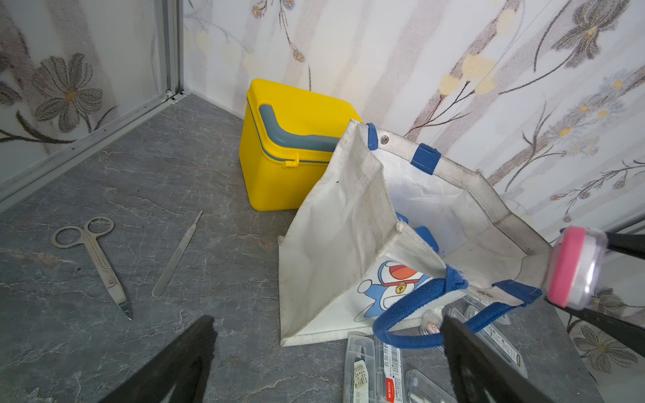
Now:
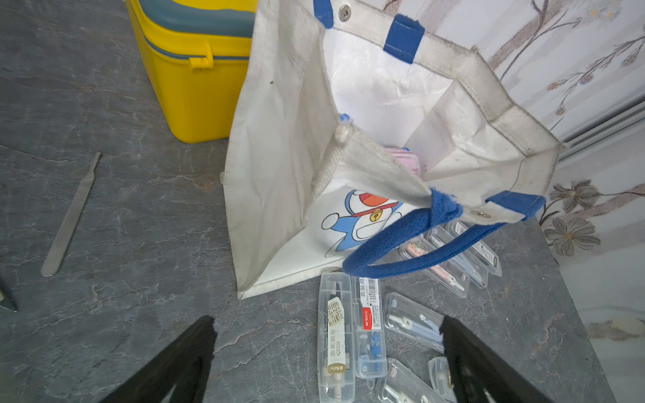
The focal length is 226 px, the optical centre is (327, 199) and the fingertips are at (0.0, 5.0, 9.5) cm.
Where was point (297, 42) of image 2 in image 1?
[364, 168]
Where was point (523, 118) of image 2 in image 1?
[520, 224]
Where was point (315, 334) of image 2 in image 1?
[341, 396]
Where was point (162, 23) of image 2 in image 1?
[275, 141]
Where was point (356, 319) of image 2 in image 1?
[380, 389]
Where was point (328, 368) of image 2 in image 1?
out of view
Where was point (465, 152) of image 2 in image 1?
[476, 245]
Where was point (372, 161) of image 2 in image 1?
[410, 241]
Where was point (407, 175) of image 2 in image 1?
[431, 253]
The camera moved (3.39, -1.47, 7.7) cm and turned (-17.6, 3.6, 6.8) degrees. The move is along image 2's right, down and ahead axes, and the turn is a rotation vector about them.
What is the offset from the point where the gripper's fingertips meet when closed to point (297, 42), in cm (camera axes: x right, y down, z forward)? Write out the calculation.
In image 1: (364, 168)
Lens distortion: small
With the camera's turn undone = (364, 168) rotated by (17.6, -3.6, -6.8) degrees = (344, 88)
Shift in x = 344 - 297 = 47 px
Pixels from centre = 344 - 327 = 17 px
Depth = (focal length * move right - pixels from centre * move ahead) / shift = (226 * 3.39 - 17 * 7.7) / 47 = (766.14 - 130.9) / 47 = 635.24 / 47 = 13.5 cm
Right of the camera ≈ -1.8 cm
Down from the camera ≈ -8.8 cm
Offset = (right, down, depth) - fingertips = (-1.8, -8.8, 13.5) - (0.0, 5.0, 9.5) = (-1.8, -13.8, 4.0) cm
Between the fingers? no
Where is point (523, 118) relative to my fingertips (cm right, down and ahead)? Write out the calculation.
In image 1: (520, 224)
Lens distortion: small
With the camera's turn undone = (520, 224) rotated by (17.6, -3.6, -6.8) degrees = (499, 133)
Shift in x = 499 - 523 = -24 px
Pixels from centre = 499 - 327 = 172 px
Depth = (focal length * move right - pixels from centre * move ahead) / shift = (226 * 3.39 - 172 * 7.7) / (-24) = (766.14 - 1324.4) / (-24) = -558.26 / (-24) = 23.3 cm
Right of the camera ≈ 20.2 cm
Down from the camera ≈ -7.9 cm
Offset = (right, down, depth) - fingertips = (20.2, -7.9, 23.3) - (0.0, 5.0, 9.5) = (20.2, -12.9, 13.8) cm
Between the fingers? no
